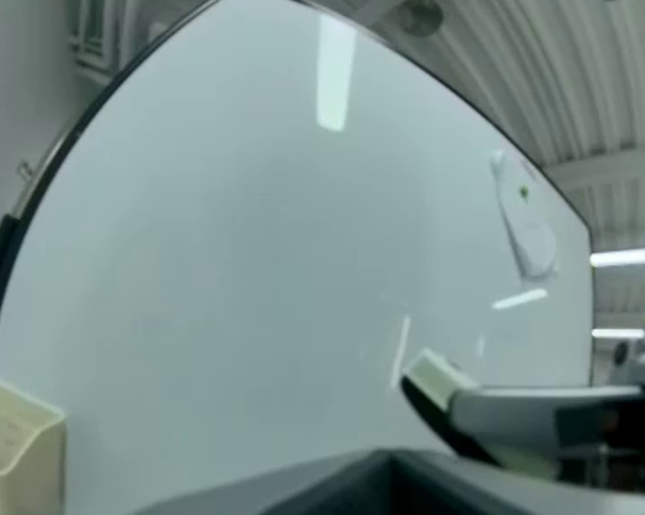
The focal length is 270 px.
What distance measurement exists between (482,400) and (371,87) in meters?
0.517

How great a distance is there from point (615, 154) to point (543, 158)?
0.588m

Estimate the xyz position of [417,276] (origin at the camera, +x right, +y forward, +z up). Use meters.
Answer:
(0.133, 0.364, -0.025)

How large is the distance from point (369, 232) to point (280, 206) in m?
0.118

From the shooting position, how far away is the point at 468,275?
399 millimetres

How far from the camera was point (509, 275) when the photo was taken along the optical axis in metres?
0.437

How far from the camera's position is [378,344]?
0.315 meters

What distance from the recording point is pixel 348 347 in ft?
0.994

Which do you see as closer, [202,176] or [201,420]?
[201,420]

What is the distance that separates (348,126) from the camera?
16.11 inches

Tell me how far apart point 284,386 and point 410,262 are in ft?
0.769

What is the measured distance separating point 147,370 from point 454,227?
46.4 centimetres

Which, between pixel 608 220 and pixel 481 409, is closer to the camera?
pixel 481 409

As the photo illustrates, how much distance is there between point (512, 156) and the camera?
0.568 m

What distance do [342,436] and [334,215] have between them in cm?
27.5

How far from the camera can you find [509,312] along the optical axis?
41.1 cm

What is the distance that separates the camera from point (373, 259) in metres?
0.350

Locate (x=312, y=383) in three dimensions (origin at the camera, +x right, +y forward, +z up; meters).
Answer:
(-0.015, 0.279, -0.138)

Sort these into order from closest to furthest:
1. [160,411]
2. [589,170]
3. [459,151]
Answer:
[160,411], [459,151], [589,170]

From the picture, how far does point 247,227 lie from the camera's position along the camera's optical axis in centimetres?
31.6

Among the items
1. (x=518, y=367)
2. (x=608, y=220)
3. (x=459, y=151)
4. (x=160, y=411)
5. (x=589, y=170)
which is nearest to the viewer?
(x=160, y=411)

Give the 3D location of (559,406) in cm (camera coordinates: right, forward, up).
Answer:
(10.6, 7.7, -6.4)

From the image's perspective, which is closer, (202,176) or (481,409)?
(481,409)
